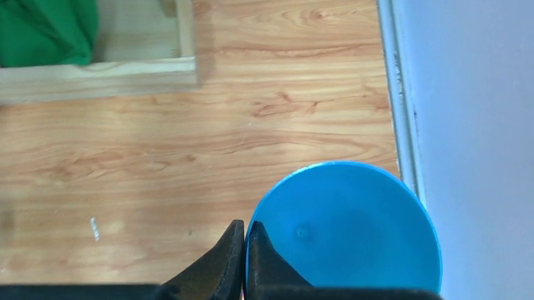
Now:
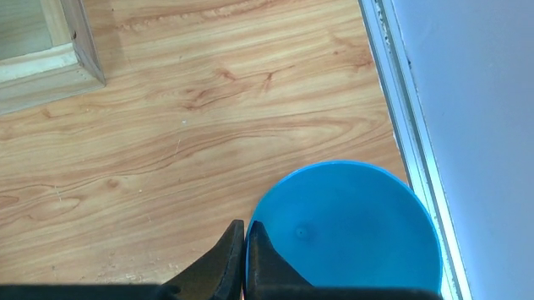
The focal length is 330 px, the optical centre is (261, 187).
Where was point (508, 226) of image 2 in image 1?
[471, 239]
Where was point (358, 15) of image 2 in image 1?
[384, 73]
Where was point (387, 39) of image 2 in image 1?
[401, 94]
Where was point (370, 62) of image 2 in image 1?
[387, 107]
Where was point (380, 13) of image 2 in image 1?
[398, 74]
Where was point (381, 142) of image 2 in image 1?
[387, 164]
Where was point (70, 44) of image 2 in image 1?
[192, 57]
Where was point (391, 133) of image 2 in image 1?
[395, 159]
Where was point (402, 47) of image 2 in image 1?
[411, 102]
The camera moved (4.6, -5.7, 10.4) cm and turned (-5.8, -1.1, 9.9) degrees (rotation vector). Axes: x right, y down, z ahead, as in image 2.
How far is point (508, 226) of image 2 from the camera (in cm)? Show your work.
Match in image 1: (471, 239)
Lens distortion: small
With the camera's turn undone = (471, 239) rotated by (5.8, 1.1, -9.9) degrees = (482, 168)
Parallax in y = 168 − 226 = -58 px
Pixels from centre = 168 − 187 = -19 px
Depth = (focal length × move down − pixels from centre × move ahead) ÷ parallax = (330 × (-5.7) − (-19) × 10.4) ÷ (-58) = (-1881 − (-197.6)) ÷ (-58) = -1683.4 ÷ (-58) = 29.0 cm
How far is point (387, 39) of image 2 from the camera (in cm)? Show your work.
Match in image 1: (401, 94)
Lens distortion: small
With the camera's turn undone = (401, 94) rotated by (5.8, 1.1, -9.9) degrees = (392, 31)
Parallax in y = 31 − 39 = -8 px, too small to triangulate
Estimated depth ≈ 36.4 cm
